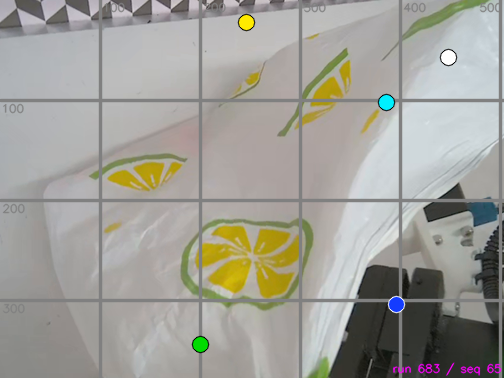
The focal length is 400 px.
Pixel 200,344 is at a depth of 14.1 centimeters.
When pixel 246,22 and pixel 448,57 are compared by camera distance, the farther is pixel 246,22.
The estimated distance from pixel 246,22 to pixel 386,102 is 42.3 centimeters.
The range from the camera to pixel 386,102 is 18.6 centimeters.
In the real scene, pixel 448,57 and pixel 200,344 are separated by 16.5 centimeters, point to point.
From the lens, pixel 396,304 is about 19.7 centimeters away.
